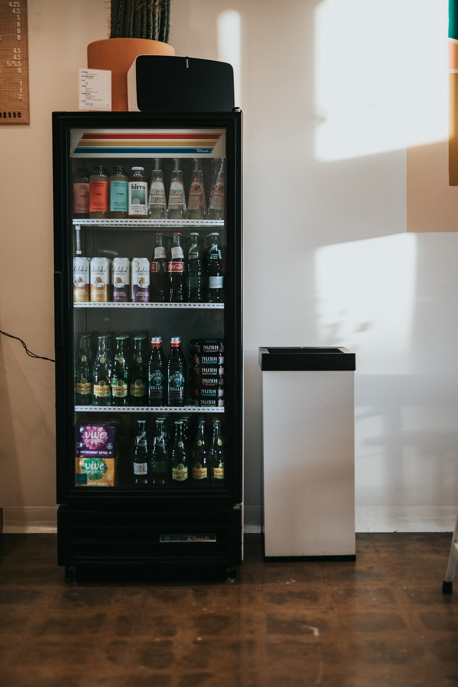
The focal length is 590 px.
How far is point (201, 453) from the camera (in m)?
2.818
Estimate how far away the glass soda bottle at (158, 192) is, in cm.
285.2
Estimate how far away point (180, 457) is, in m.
2.824
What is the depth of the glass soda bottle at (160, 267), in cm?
287.3
